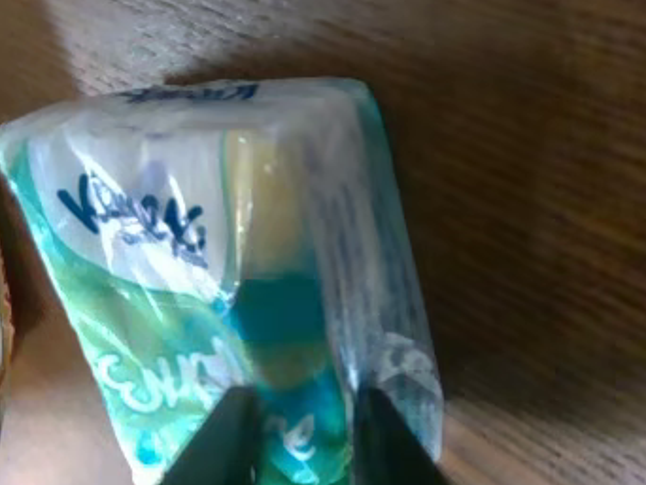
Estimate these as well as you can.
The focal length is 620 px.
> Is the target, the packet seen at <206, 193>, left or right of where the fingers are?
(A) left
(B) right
A
